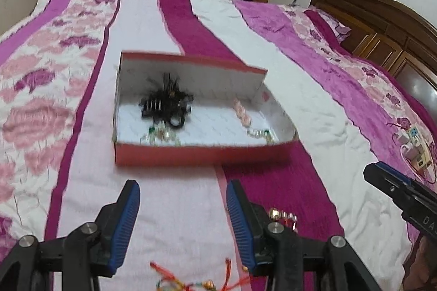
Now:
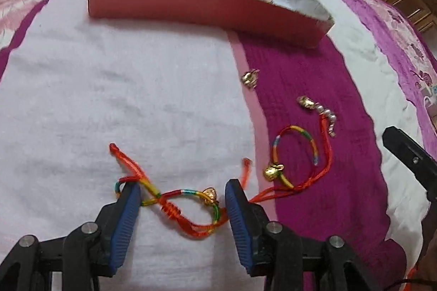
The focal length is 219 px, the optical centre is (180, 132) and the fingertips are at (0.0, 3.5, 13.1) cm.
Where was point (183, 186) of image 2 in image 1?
[194, 280]
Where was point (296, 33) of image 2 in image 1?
[268, 157]
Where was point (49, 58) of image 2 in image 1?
[94, 202]
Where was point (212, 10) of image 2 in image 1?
[204, 158]
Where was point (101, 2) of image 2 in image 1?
[125, 158]
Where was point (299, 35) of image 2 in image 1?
[271, 157]
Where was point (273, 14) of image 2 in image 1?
[250, 152]
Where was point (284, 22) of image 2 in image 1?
[258, 154]
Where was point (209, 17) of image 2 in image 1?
[202, 161]
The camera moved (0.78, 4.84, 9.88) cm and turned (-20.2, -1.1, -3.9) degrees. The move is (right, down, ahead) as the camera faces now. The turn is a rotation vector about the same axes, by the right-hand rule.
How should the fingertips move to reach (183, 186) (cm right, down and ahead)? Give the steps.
Same point in image 1: (194, 280)
Lens distortion: too large to triangulate
Estimated depth ~ 12.6 cm
Right of the camera = (x - centre x) * depth / focal length = (183 - 180) * 12.6 / 219 = 0.2 cm
Down from the camera = (y - centre y) * depth / focal length = (186 - 132) * 12.6 / 219 = 3.1 cm
Offset = (right, down, depth) - fingertips = (0.2, 3.1, 12.6) - (0.0, 3.5, 13.1) = (0.2, -0.4, -0.5) cm
Between the fingers? yes
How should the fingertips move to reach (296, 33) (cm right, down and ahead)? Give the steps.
Same point in image 1: (268, 157)
Lens distortion: too large to triangulate
Estimated depth ~ 20.5 cm
Right of the camera ~ 13.2 cm
Down from the camera ~ -11.2 cm
Offset = (right, down, depth) - fingertips = (13.2, -11.2, 20.5) - (0.0, 3.5, 13.1) = (13.2, -14.7, 7.4) cm
Between the fingers? no
